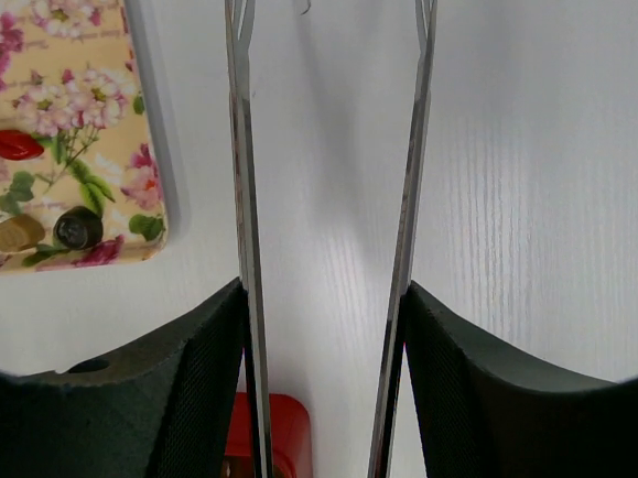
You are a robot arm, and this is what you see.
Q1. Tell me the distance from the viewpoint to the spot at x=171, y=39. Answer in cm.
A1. about 26.2 cm

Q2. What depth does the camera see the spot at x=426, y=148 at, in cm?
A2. about 25.5 cm

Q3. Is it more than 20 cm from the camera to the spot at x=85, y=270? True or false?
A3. true

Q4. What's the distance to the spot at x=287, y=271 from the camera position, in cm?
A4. about 28.7 cm

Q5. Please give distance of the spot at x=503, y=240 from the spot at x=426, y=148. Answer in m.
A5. about 0.074 m

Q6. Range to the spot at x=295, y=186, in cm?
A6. about 27.3 cm

